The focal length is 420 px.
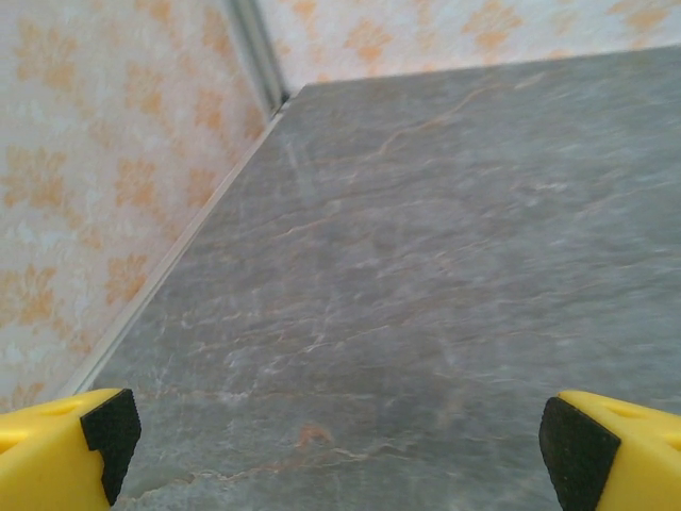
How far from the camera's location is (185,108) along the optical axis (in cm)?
46.6

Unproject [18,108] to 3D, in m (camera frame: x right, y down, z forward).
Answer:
(-0.240, -0.113, 0.315)

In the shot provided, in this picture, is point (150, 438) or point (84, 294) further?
point (84, 294)

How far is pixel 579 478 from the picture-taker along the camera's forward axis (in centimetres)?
8.1

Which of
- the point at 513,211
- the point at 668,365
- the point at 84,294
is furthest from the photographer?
the point at 84,294

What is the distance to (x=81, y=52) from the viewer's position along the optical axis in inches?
13.93

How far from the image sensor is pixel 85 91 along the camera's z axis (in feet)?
1.181

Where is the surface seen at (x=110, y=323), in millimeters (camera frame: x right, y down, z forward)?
(-215, 64, 397)

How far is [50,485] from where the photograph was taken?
6.7 centimetres

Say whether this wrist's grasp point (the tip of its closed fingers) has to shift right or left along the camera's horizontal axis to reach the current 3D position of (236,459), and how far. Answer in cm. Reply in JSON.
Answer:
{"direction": "left", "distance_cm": 5.6}

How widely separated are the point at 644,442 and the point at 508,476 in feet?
0.482

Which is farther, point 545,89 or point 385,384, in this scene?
point 545,89

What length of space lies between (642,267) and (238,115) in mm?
475

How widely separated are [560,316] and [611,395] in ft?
0.161

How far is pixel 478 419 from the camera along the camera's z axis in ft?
0.694

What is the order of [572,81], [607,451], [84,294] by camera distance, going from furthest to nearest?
[572,81] → [84,294] → [607,451]

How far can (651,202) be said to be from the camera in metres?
0.278

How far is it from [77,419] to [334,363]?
0.191 meters

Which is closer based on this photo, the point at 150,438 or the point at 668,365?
the point at 668,365

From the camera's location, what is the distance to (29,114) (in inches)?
12.64

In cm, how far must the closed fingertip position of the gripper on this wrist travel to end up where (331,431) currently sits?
14.6

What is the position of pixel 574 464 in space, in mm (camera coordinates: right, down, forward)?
(48, 42, 83)

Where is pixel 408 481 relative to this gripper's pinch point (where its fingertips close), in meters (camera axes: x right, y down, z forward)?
(0.034, 0.074, 0.107)

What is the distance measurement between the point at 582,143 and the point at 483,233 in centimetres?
12.8

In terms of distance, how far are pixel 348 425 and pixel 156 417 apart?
0.124 metres

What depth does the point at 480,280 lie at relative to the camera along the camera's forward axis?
0.270 metres

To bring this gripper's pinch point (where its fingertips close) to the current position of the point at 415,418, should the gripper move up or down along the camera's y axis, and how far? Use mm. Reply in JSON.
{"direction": "down", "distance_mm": 51}
